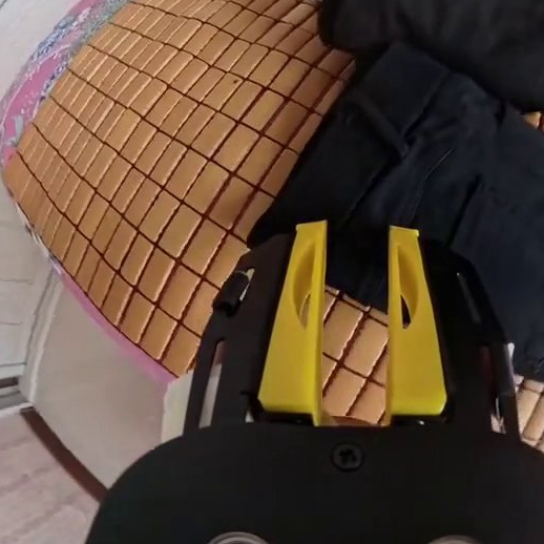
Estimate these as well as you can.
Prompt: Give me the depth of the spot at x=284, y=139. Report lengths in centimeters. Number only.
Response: 20.4

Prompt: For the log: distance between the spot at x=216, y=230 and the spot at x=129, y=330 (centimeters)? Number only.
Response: 10.4

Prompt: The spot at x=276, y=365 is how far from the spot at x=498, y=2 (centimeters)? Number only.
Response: 23.9

